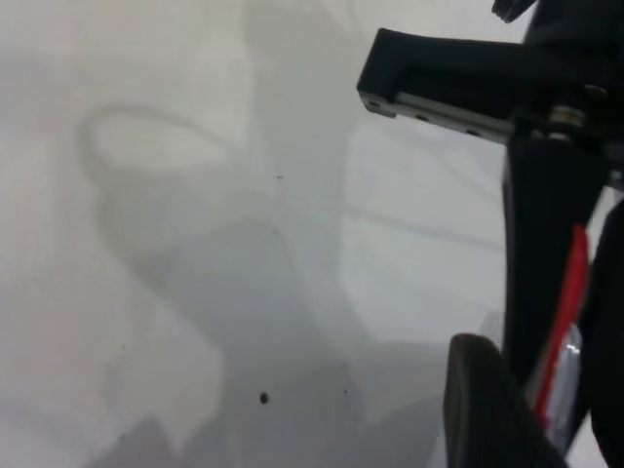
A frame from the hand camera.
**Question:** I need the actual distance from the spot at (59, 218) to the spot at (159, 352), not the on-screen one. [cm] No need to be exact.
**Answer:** 6 centimetres

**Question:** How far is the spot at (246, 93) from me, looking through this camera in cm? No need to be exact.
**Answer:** 30 centimetres

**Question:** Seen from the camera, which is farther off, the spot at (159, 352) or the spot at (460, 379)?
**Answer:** the spot at (159, 352)

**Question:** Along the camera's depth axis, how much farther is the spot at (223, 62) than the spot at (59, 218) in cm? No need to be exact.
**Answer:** 7 centimetres

